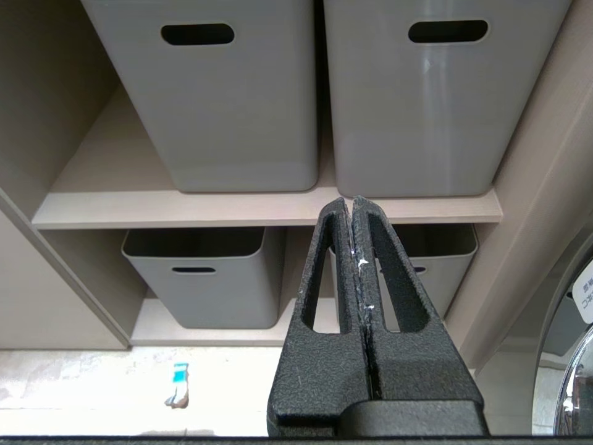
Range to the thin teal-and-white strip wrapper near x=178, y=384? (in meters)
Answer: 0.899m
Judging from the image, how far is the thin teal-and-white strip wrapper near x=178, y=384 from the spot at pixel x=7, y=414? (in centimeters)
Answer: 36.9cm
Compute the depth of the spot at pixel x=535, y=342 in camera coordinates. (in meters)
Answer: 0.483m
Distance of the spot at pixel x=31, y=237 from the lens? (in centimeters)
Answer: 64.8cm
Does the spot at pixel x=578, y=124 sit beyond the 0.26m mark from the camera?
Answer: Yes
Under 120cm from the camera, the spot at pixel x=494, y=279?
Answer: Yes
